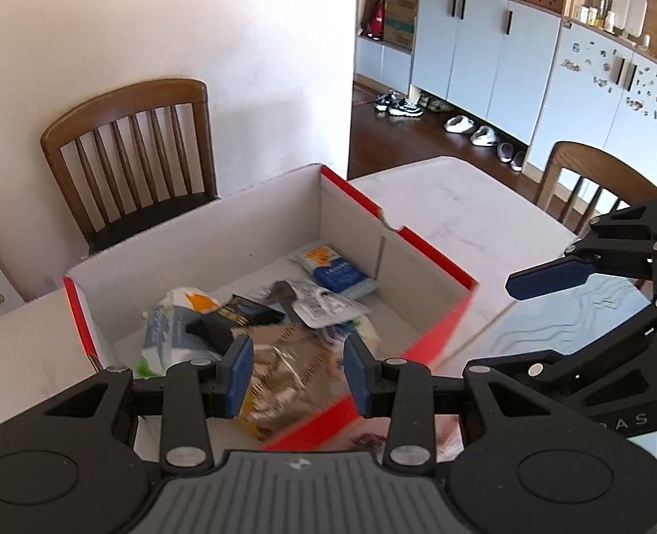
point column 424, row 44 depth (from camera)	2.2 m
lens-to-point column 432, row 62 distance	2.2 m
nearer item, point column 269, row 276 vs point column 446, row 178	point column 269, row 276
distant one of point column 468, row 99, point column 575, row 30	point column 468, row 99
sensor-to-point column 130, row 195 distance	1.0 m
